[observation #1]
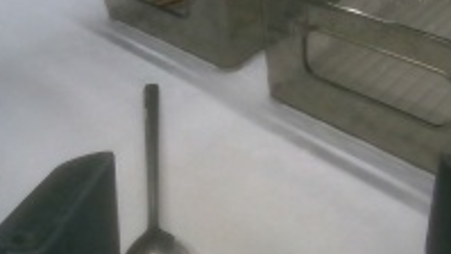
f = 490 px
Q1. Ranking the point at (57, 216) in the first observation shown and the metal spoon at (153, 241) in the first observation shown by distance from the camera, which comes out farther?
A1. The metal spoon at (153, 241) in the first observation shown

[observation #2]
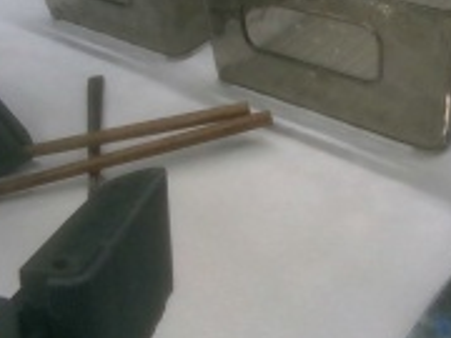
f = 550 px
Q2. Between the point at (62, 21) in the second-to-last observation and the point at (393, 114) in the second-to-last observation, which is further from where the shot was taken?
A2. The point at (62, 21) in the second-to-last observation

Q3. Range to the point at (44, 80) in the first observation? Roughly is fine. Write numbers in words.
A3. Fourteen inches

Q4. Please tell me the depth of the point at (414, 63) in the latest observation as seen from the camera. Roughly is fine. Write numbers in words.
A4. Nine inches

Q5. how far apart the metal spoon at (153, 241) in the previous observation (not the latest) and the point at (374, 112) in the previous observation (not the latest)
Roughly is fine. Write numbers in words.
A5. Five inches

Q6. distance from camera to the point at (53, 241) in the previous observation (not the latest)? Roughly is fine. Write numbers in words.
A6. Three inches

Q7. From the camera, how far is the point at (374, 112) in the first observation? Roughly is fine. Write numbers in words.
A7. Ten inches

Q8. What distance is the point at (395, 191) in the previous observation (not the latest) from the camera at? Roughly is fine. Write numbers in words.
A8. Ten inches

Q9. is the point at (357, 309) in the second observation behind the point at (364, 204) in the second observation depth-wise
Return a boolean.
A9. False

